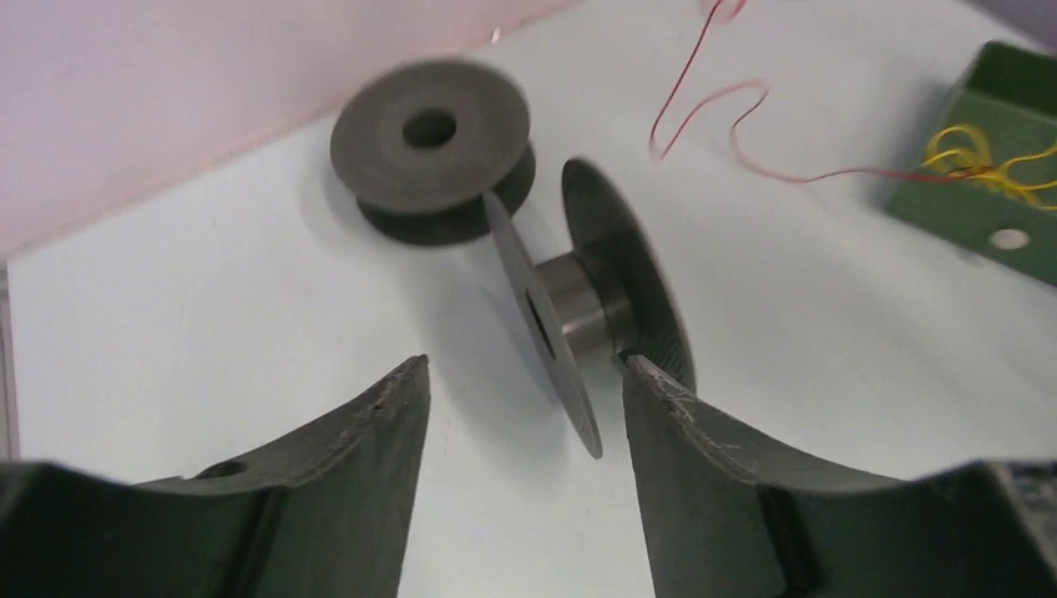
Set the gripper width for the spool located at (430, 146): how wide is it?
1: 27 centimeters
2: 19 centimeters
2
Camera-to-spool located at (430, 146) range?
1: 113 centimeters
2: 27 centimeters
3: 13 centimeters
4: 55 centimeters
4
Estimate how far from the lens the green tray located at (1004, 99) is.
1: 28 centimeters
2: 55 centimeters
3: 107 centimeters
2
